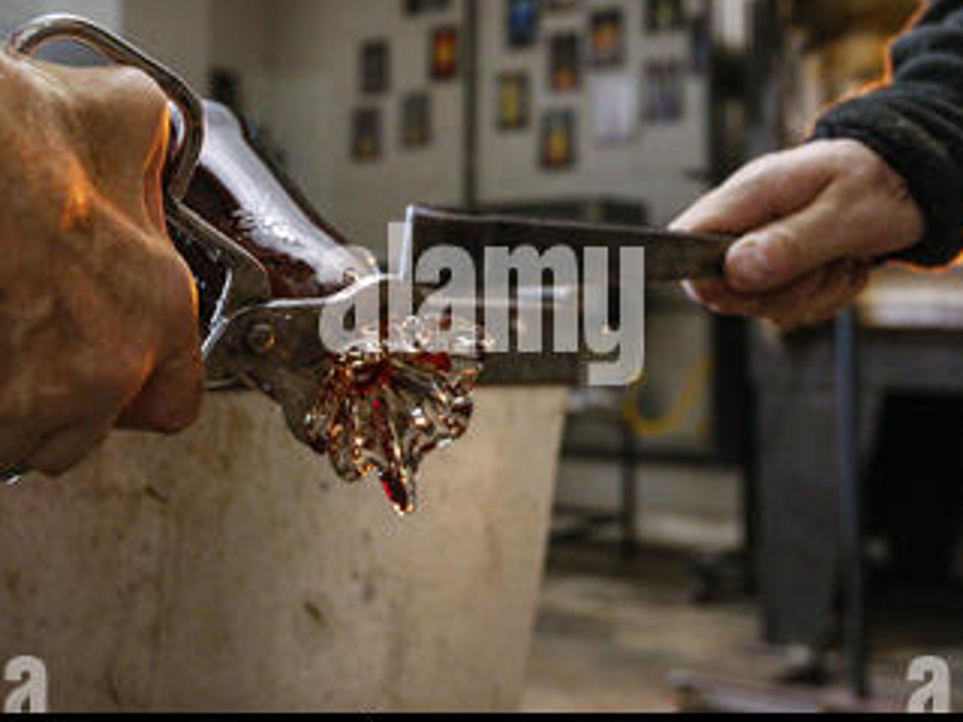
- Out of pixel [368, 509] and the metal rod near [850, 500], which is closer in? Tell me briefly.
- Pixel [368, 509], I think.
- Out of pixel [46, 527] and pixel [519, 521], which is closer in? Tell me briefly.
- Pixel [46, 527], I think.
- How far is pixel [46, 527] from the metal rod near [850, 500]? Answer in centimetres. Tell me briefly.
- Best guess: 134.8 centimeters.
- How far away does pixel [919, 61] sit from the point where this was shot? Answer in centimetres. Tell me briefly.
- I'd say 101.7 centimeters.
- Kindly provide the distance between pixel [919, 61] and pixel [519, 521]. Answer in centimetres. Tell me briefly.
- The distance is about 37.9 centimeters.
